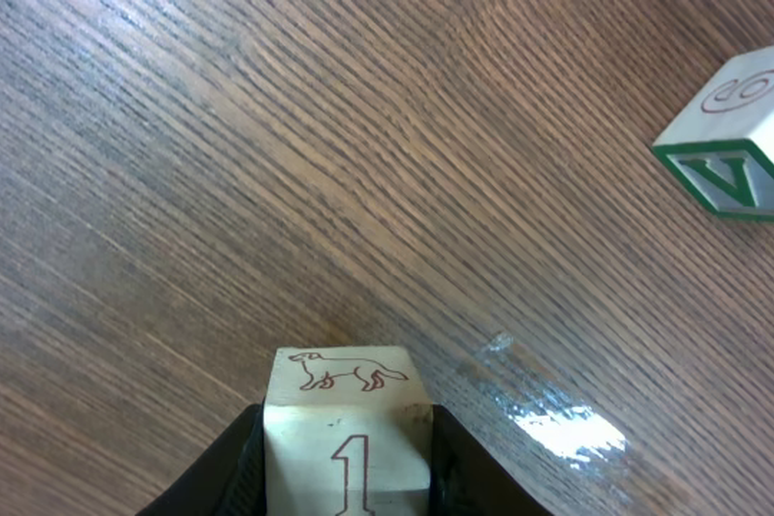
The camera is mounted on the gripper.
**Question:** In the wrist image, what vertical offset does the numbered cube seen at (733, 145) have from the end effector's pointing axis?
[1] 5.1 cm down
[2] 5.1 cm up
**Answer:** 2

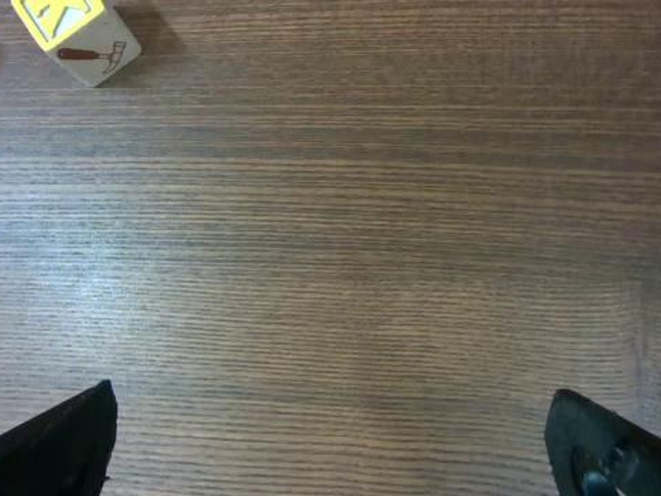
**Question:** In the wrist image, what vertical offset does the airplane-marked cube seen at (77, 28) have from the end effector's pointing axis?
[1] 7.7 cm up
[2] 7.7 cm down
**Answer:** 1

